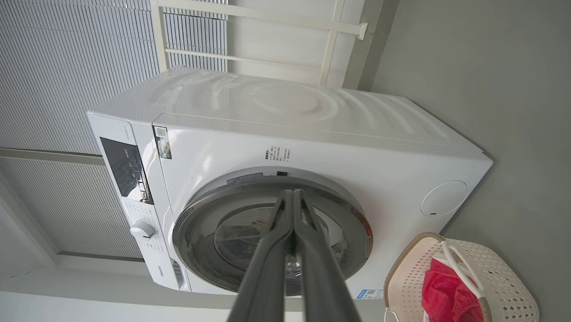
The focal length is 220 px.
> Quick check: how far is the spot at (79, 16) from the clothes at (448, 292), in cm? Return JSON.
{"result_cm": 174.9}
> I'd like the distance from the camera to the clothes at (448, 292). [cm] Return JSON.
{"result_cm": 43.8}
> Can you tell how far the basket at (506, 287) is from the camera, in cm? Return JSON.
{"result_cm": 33.5}
